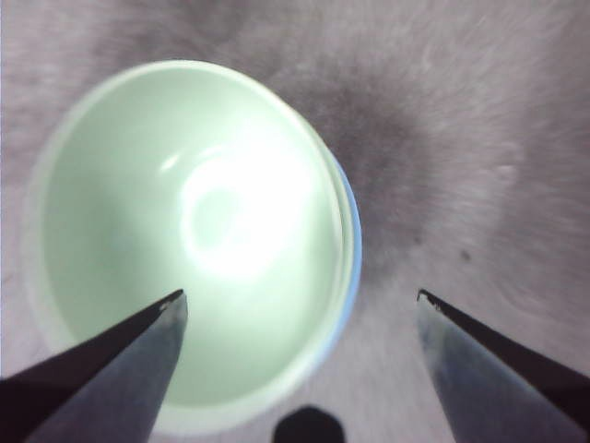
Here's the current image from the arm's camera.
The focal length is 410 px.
how much do we shift the wrist sideways to center the fingers on the top bowl at (181,177)
Answer:
Centering the tool tip on the top bowl at (181,177) calls for a sideways translation of 2.6 inches left.
how far ahead along the gripper direction is the top bowl at (181,177)
Answer:
The remaining forward travel before the fingers are even with the top bowl at (181,177) is 4.2 inches.
